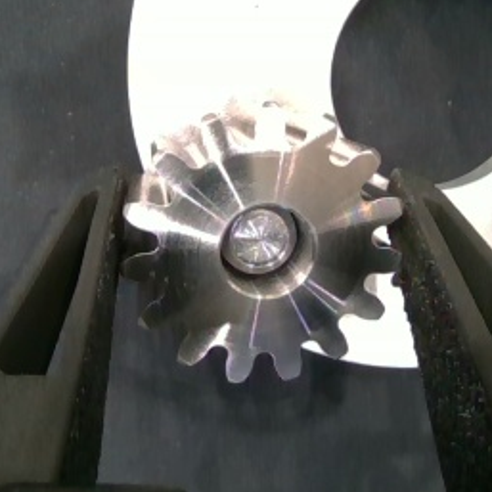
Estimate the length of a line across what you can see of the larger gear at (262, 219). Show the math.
True size ≈ 4.4 cm
Edges: (258, 355), (266, 105)
Size in the image = √((266 - 258)² + (355 - 105)²) = 250 px
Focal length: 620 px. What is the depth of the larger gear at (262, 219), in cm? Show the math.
Distance from the camera = focal length × true size / size in the image = 620 × 4.4 / 250 = 10.9 cm
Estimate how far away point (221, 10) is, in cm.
12.1
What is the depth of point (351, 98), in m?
0.136
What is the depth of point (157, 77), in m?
0.123
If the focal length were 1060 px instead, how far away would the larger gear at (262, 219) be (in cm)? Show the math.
Distance from the camera = focal length × true size / size in the image = 1060 × 4.4 / 250 = 18.7 cm
